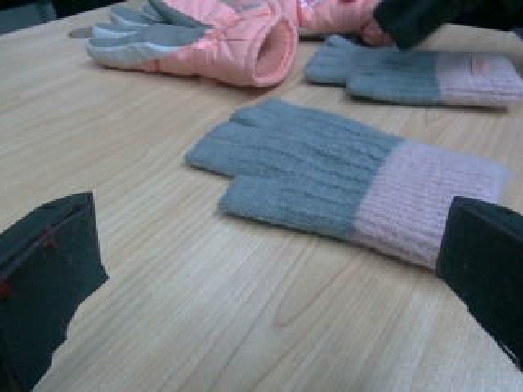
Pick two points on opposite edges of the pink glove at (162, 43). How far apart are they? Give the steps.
Real span ~ 19.1 cm
Edges: (87, 43), (296, 43)
Apparent span = 296 - 87 = 209 px
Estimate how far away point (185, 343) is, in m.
0.13
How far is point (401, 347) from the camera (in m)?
0.13
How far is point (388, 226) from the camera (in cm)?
15.3
